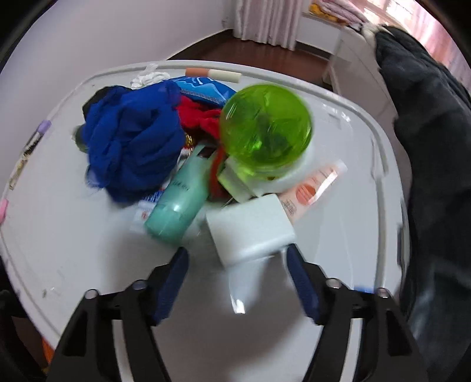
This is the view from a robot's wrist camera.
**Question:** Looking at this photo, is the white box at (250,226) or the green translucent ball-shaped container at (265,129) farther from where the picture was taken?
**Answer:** I think the white box.

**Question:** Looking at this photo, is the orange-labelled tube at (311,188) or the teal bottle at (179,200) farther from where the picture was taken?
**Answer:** I think the orange-labelled tube.

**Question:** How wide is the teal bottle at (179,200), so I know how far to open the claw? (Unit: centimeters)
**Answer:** My estimate is 3.0 cm.

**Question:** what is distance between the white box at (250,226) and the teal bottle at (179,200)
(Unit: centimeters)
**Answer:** Straight line: 5.0 cm.

